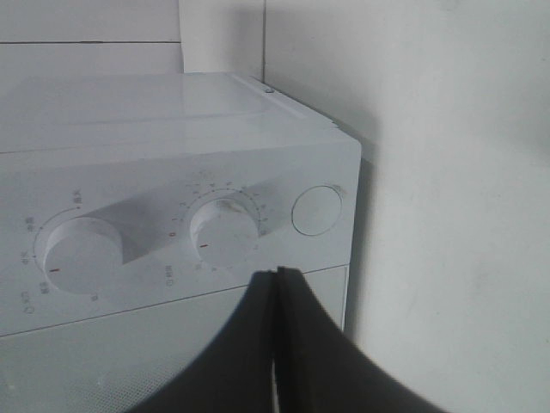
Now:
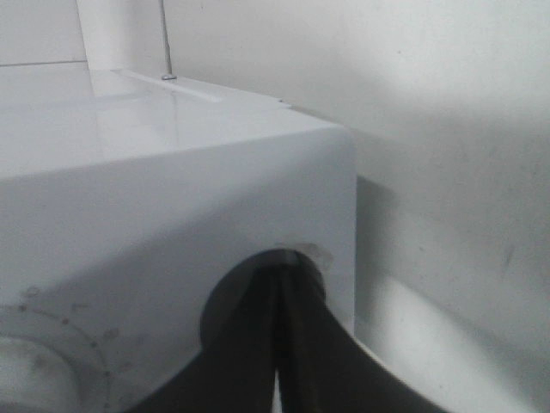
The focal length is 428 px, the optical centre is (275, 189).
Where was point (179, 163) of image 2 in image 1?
[293, 149]
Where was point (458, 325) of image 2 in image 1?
[395, 225]
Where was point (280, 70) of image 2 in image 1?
[335, 101]
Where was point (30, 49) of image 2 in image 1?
[138, 30]
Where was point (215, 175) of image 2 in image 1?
[305, 154]
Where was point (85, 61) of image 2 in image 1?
[178, 42]
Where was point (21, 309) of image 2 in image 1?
[240, 192]
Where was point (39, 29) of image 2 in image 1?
[146, 14]
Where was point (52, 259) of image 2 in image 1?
[251, 177]
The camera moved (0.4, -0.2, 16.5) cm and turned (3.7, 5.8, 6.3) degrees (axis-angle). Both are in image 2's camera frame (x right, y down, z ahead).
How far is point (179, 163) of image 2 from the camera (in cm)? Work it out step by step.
In image 1: (293, 149)
Lens distortion: small
Corrected for the turn = (293, 149) rotated by (-3.7, -5.8, -6.3) degrees = (247, 177)
Shift in x = 247 - 179 = 68 px
Pixels from centre = 247 - 275 = -28 px
Depth = (focal length * move right - pixels from centre * move ahead) / shift = (428 * 0.4 - (-28) * 16.5) / 68 = (171.2 - (-462)) / 68 = 633.2 / 68 = 9.3 cm
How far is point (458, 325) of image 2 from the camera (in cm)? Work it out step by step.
In image 1: (395, 225)
Lens distortion: small
Corrected for the turn = (395, 225) rotated by (-3.7, -5.8, -6.3) degrees = (355, 241)
Shift in x = 355 - 458 = -103 px
Pixels from centre = 355 - 275 = 80 px
Depth = (focal length * move right - pixels from centre * move ahead) / shift = (428 * 0.4 - 80 * 16.5) / (-103) = (171.2 - 1320) / (-103) = -1148.8 / (-103) = 11.2 cm
